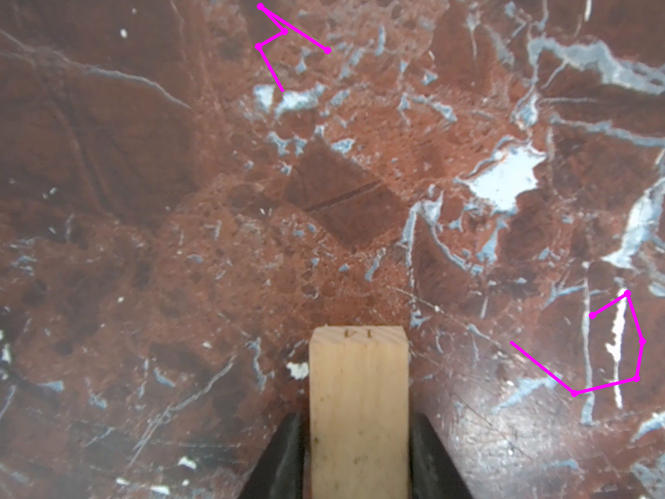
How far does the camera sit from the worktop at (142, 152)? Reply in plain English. I'd say 10.1 cm.
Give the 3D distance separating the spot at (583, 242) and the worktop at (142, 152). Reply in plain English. It's about 12.8 cm.
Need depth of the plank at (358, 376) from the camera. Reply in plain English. That's 8.3 cm.
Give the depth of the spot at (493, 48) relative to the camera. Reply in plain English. Somewhere near 8.9 cm.
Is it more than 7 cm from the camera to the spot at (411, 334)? yep
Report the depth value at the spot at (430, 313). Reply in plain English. It's roughly 9.5 cm from the lens.
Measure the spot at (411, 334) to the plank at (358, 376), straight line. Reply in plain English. My estimate is 2.2 cm.
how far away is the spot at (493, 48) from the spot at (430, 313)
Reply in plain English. Around 7.2 cm, point to point.
